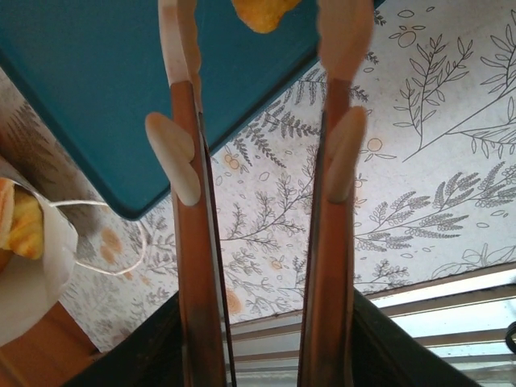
Operator: To get the tray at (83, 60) straight ahead of the gripper, up or down in its camera view?
Robot: up
Operator: How much lateral travel brings the tool tip in line with the tray (centimeters)?
Robot: 15.5 to the left
Operator: How far off is the tray from whoever took this picture (centimeters)?
Robot: 26.8
